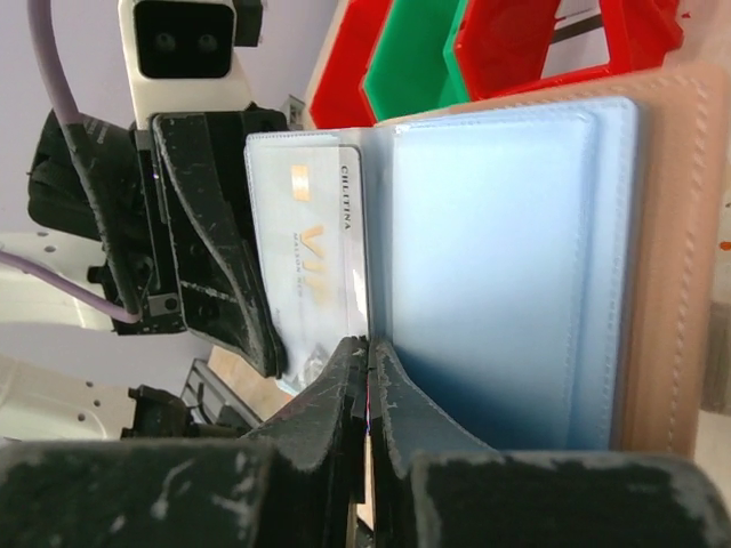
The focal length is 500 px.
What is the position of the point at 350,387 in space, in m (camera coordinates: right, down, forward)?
(-0.003, 0.023, 0.101)

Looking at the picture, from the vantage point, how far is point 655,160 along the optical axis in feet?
0.261

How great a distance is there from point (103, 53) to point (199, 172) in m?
0.660

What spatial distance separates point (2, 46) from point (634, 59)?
2.532 ft

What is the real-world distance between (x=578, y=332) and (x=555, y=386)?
1.3 centimetres

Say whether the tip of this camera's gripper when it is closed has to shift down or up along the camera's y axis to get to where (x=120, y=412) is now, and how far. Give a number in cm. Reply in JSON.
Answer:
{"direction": "down", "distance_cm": 11.2}

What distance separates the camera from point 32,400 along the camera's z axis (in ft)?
1.388

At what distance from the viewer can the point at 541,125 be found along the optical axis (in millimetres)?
89

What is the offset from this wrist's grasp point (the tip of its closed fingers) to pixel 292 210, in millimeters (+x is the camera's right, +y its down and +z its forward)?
(-23, -42, 10)

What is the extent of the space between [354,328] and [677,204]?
89 mm

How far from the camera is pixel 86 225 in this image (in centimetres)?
30.4

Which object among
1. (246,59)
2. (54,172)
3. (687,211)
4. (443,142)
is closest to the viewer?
(687,211)

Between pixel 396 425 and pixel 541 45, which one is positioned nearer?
pixel 396 425

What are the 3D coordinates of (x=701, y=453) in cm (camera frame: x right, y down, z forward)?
(15.3, 8.2, 21.7)

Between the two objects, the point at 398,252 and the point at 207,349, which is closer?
the point at 398,252

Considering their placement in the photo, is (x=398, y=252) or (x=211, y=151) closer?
(x=398, y=252)

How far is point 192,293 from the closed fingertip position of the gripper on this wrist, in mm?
119

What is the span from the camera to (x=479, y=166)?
0.102m

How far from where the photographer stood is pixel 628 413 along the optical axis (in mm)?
89

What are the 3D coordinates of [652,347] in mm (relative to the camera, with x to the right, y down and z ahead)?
(50, 13, 84)

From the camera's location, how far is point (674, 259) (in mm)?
80

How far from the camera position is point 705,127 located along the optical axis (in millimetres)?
74

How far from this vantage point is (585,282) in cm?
8.8

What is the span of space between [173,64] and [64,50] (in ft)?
2.031

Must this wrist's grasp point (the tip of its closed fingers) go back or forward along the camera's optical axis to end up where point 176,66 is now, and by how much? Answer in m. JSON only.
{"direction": "forward", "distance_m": 0.083}

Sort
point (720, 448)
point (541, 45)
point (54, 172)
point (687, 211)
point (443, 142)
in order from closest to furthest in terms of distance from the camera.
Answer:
1. point (687, 211)
2. point (443, 142)
3. point (720, 448)
4. point (54, 172)
5. point (541, 45)

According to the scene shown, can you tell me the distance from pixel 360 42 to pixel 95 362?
23.97 inches
